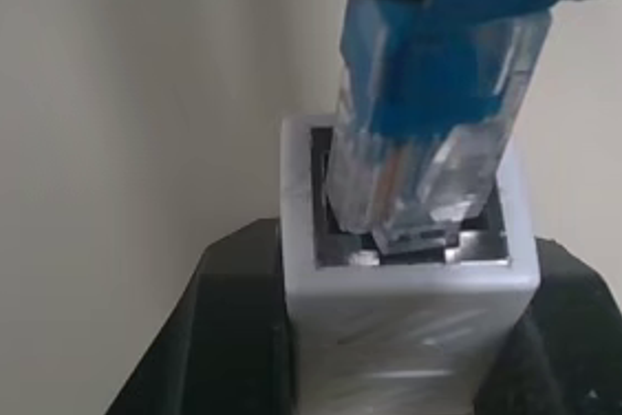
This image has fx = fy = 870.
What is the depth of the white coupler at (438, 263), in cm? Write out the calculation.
True size ≈ 2.1 cm
Endpoints: (284, 270), (537, 260)
Size in the image = √((537 - 284)² + (270 - 260)²) = 253 px
Depth = focal length · true size / size in the image = 870 · 2.1 / 253 = 7.2 cm
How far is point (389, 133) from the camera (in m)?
0.06
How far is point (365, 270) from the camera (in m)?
0.07
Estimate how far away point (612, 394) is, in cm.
6.5
